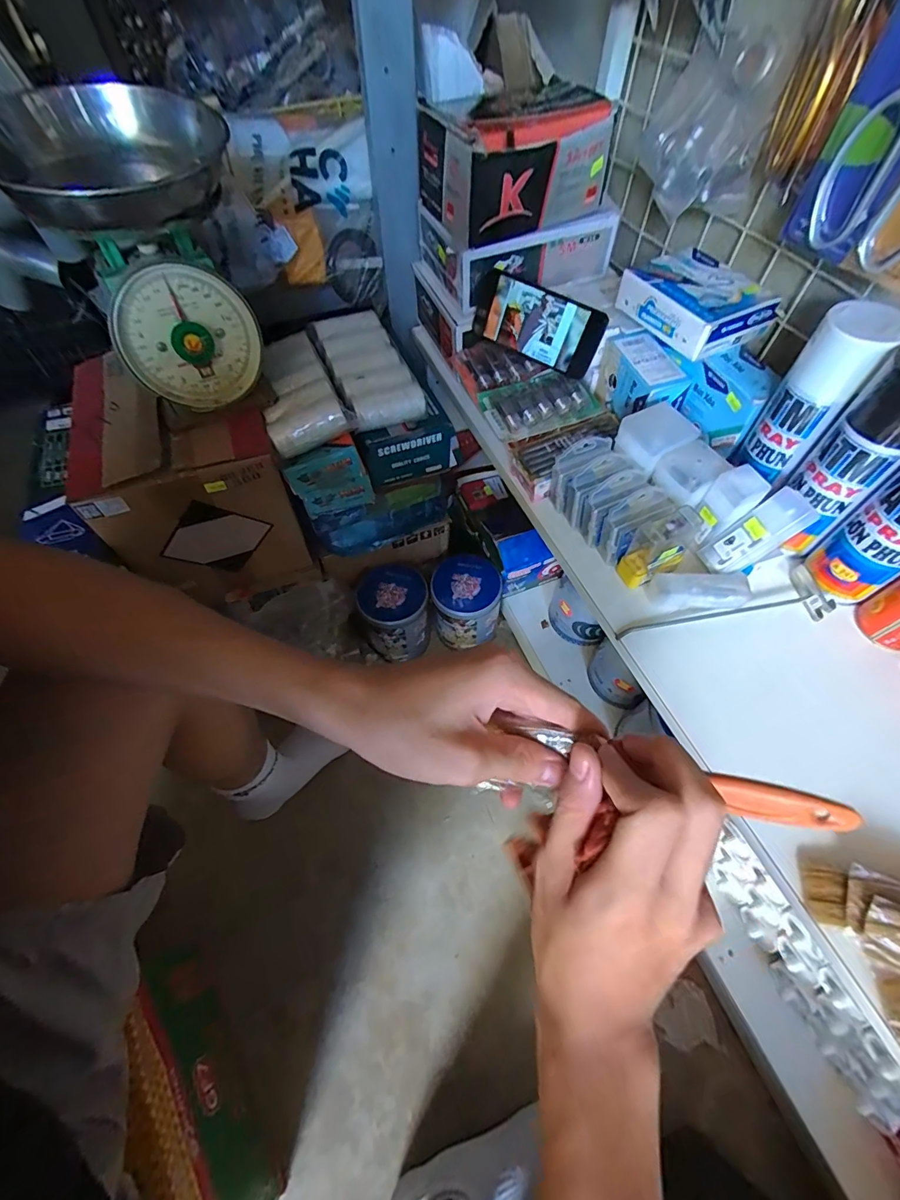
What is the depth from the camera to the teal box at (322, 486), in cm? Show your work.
Opposite edges: (292, 494), (364, 465)
Real span across the view ≈ 9.9 cm
Span in the image = sqrt((364 - 292)^2 + (494 - 465)^2) = 78 px
Focal length ≈ 450 px
Depth = focal length * real span / span in the image = 450 * 9.9 / 78 = 57.1 cm
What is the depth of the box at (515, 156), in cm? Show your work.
Opposite edges: (418, 164), (607, 164)
Real span across the view ≈ 22.3 cm
Span in the image = 607 - 418 = 189 px
Depth = focal length * real span / span in the image = 450 * 22.3 / 189 = 53.1 cm
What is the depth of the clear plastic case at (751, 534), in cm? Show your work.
Opposite edges: (710, 571), (806, 498)
Real span across the view ≈ 12.0 cm
Span in the image = sqrt((806 - 710)^2 + (571 - 498)^2) = 121 px
Depth = focal length * real span / span in the image = 450 * 12.0 / 121 = 44.6 cm
